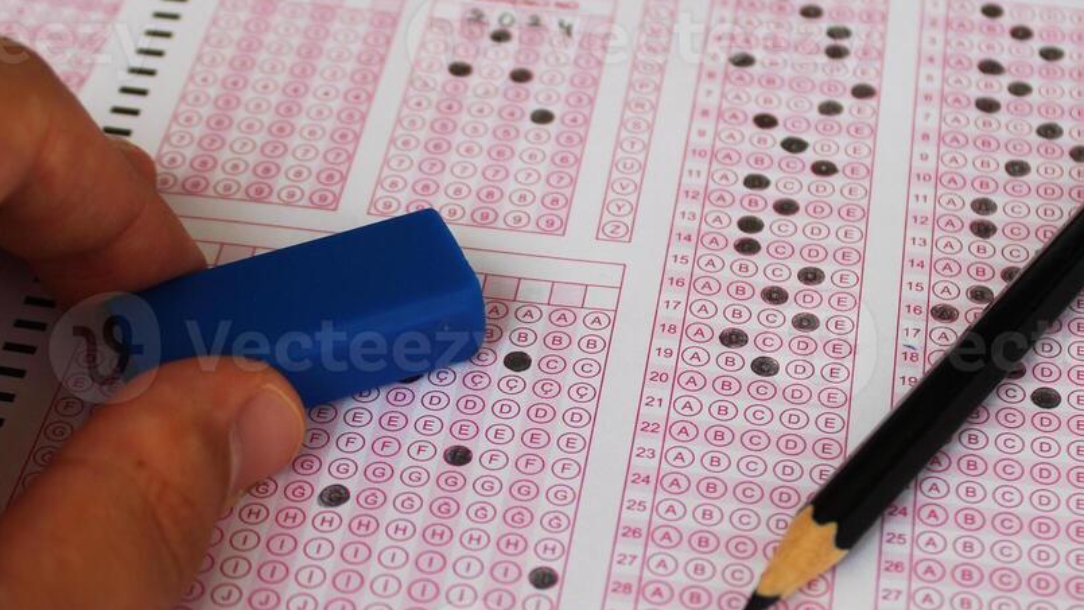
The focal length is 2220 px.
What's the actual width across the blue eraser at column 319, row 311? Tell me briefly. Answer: Best guess: 2.2 cm.
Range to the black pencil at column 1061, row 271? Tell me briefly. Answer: About 31.8 cm from the camera.
